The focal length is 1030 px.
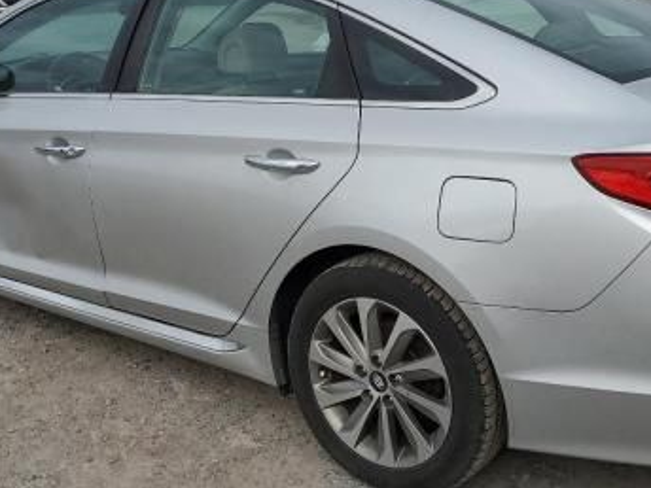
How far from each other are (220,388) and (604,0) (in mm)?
1957

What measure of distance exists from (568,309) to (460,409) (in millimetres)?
445

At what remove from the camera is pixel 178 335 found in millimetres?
3470

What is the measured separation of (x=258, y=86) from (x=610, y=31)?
1.10 metres

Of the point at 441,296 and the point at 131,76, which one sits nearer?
the point at 441,296

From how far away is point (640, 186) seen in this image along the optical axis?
94.2 inches

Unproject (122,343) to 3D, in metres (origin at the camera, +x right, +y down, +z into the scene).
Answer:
(-0.84, 0.41, 4.27)

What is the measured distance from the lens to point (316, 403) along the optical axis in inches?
123

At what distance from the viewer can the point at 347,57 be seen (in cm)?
300

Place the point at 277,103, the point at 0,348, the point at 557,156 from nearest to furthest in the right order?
the point at 557,156 < the point at 277,103 < the point at 0,348

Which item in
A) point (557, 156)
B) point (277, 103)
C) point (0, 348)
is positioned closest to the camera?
point (557, 156)

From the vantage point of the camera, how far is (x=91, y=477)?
326 centimetres

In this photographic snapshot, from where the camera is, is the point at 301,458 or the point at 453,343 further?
the point at 301,458

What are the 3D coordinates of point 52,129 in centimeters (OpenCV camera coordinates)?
(-99, -41, 373)

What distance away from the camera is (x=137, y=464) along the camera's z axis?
3.33 meters

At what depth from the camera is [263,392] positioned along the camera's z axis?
3818mm

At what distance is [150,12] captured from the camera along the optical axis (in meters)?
3.60

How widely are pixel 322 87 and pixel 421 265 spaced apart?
26.4 inches

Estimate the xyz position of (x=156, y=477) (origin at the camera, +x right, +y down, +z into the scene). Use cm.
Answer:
(-53, 73, 325)

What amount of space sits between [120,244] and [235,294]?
554 millimetres

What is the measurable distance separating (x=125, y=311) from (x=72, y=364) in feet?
1.93

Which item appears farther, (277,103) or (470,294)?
(277,103)

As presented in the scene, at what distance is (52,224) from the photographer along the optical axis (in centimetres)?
383
